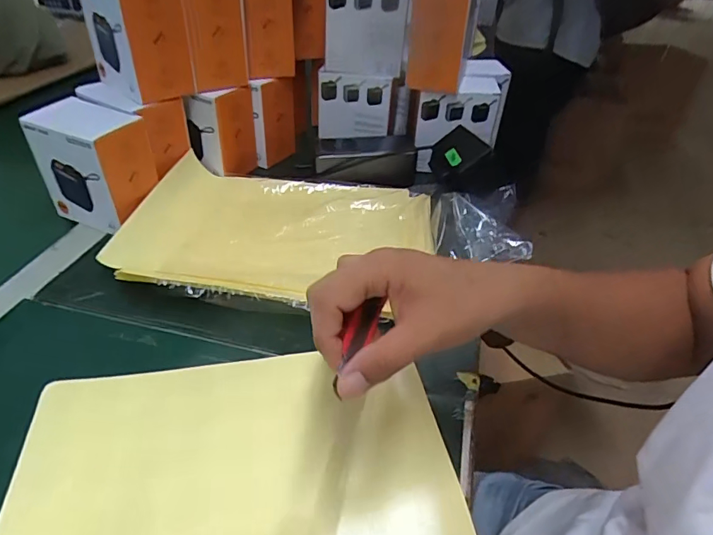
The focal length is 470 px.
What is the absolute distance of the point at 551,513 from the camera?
42.7 cm

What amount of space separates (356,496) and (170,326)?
0.21 meters

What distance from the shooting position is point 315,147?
596mm

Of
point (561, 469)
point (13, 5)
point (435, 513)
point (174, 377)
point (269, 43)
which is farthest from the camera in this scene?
point (561, 469)

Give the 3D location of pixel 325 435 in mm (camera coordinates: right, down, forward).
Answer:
(-22, 118, 331)

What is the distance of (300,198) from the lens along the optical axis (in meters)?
0.55

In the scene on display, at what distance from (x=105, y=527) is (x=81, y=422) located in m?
0.08

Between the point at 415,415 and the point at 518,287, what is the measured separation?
0.12 meters

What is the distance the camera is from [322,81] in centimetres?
62.4

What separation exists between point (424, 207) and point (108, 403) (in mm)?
347

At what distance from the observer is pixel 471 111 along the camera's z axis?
0.59 metres

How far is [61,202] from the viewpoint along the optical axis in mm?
504

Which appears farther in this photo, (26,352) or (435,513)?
(26,352)

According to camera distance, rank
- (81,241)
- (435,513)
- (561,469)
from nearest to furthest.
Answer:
(435,513), (81,241), (561,469)

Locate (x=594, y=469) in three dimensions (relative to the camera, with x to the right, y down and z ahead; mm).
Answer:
(550, 467, 1088)

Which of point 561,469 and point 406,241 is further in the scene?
point 561,469

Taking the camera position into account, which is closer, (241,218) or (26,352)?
(26,352)

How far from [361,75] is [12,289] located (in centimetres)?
46.0

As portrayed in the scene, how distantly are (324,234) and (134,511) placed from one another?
304 millimetres

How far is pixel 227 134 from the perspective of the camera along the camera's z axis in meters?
0.56

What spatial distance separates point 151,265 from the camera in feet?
1.42

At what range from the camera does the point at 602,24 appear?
1008mm

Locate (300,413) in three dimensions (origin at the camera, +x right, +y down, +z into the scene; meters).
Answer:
(-0.042, 0.108, 0.347)
